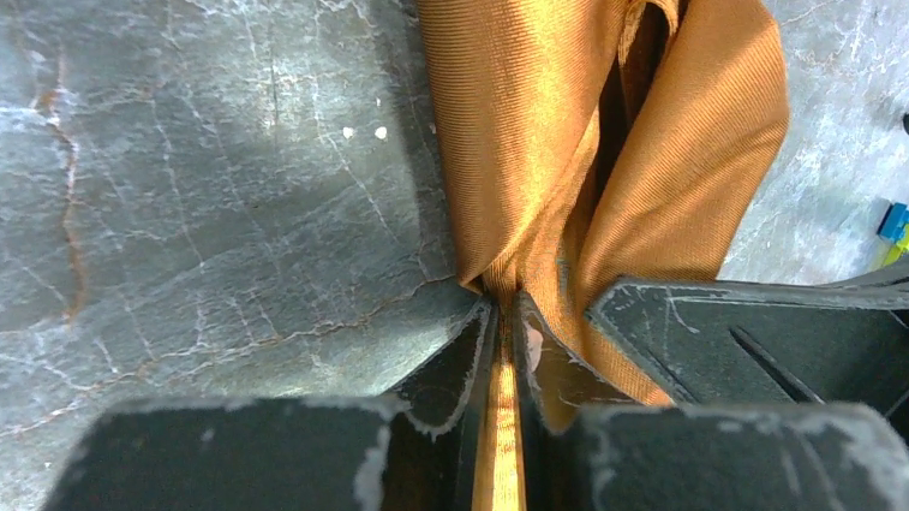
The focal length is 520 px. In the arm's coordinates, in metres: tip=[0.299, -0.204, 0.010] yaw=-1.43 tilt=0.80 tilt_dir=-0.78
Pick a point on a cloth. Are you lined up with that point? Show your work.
Cloth: at (605, 66)
Spot straight below the gripper: (493, 298)
Gap right in the picture ≈ 0.025 m
Gap up in the picture ≈ 0.065 m
Picture right, in the arm's axes = (cos(yaw), sin(yaw)) = (cos(-1.43), sin(-1.43)) = (0.140, -0.990)
Picture up, in the arm's axes = (-sin(yaw), cos(yaw)) = (0.990, 0.140)
Move = gap right × picture right + gap up × picture up = 0.025 × (0.140, -0.990) + 0.065 × (0.990, 0.140) = (0.068, -0.016) m
New position = tip + move = (0.299, -0.204) + (0.068, -0.016) = (0.367, -0.220) m
Length of the move = √(0.068² + (-0.016)²) = 0.070 m
Lined up (within 0.02 m)? 0.070 ≥ 0.02, so no
